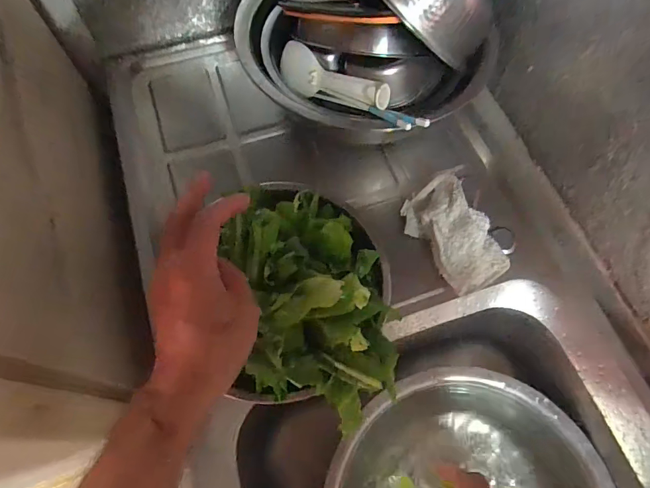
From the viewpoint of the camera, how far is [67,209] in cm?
45.9

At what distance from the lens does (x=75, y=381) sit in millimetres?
423

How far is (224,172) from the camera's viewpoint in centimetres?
56.7

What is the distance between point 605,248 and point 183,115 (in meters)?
0.588

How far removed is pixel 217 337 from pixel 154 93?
1.581 ft

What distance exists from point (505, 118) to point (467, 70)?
126 millimetres

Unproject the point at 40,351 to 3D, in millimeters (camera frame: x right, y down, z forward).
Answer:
(-248, 94, 385)

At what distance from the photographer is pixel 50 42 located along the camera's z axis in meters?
0.555

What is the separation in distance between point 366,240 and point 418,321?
5.15 inches

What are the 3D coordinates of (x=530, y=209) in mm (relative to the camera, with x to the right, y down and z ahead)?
(279, -46, 562)

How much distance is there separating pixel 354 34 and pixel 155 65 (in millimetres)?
330

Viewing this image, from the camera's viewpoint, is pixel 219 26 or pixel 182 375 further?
pixel 219 26

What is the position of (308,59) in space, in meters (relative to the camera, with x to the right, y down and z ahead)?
(-0.020, -0.241, 0.557)

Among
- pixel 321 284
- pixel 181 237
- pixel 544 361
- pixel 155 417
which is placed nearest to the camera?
pixel 155 417

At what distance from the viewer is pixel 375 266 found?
444mm

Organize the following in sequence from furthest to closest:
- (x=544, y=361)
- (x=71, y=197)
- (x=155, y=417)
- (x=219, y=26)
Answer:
(x=219, y=26) > (x=544, y=361) > (x=71, y=197) > (x=155, y=417)

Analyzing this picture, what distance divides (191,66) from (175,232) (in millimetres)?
458

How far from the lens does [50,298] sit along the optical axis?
394 millimetres

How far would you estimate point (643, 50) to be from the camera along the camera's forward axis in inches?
14.81

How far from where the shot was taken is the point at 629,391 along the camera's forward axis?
45.2 cm

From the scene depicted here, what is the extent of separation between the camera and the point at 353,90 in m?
0.532

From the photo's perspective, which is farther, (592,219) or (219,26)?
(219,26)
